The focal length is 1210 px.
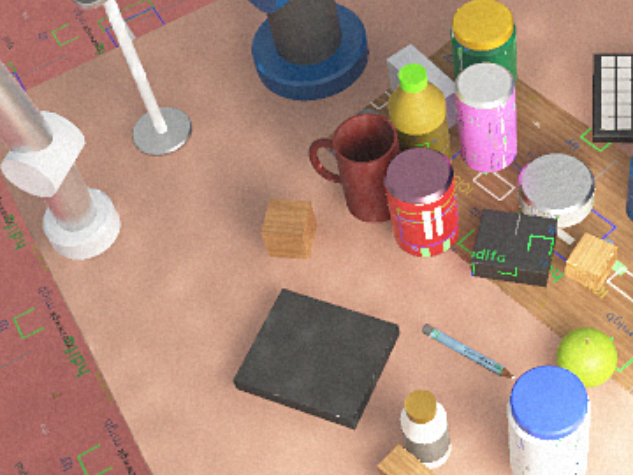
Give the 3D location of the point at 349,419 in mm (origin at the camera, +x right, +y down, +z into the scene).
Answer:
(33, 183, 1213)

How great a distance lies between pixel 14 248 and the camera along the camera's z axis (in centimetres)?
241.5

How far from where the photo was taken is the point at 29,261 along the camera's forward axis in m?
2.393

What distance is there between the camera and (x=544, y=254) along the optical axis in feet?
4.182

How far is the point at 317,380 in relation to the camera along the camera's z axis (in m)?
1.244

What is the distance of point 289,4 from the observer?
1.390 m

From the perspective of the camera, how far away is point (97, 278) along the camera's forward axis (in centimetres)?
138.6

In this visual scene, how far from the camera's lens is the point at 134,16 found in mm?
2734

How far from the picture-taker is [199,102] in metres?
1.513

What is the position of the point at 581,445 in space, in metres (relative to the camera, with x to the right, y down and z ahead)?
(0.239, 0.189, 1.077)

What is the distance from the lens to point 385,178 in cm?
126.5

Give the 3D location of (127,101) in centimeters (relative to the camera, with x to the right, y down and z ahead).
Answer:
(-23.6, -17.1, 153.3)
